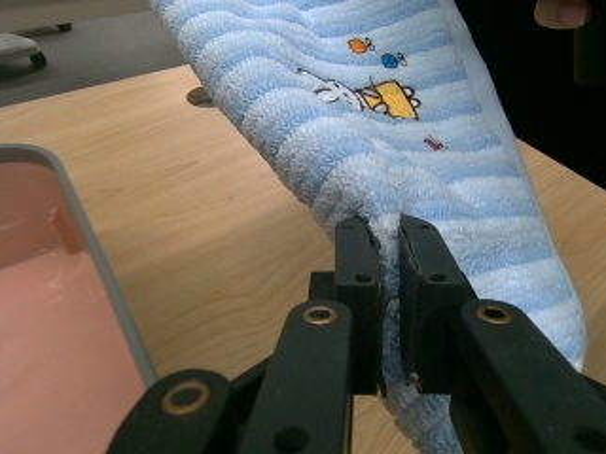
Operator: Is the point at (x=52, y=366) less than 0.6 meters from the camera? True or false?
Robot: true
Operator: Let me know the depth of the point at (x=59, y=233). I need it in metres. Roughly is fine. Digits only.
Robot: 0.30
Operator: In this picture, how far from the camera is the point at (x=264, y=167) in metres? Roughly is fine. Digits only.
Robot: 0.40
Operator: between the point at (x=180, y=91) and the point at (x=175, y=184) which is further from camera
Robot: point at (x=180, y=91)
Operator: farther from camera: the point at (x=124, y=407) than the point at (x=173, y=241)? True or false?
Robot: false
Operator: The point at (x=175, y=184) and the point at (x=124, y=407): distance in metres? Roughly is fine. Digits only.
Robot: 0.19
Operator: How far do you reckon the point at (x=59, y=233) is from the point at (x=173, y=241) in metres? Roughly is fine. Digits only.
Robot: 0.07
